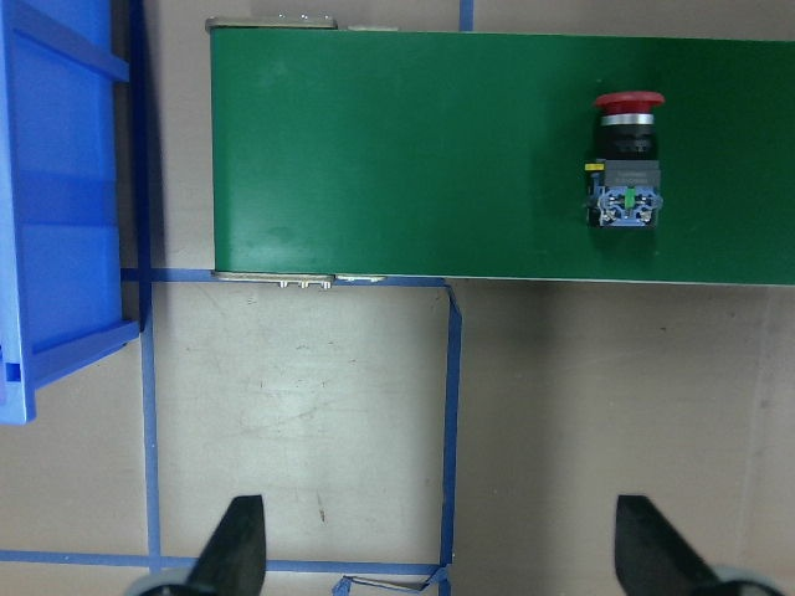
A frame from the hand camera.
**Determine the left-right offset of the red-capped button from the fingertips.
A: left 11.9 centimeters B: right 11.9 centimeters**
B: right 11.9 centimeters

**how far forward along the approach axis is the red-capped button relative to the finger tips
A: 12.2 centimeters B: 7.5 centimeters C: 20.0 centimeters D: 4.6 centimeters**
C: 20.0 centimeters

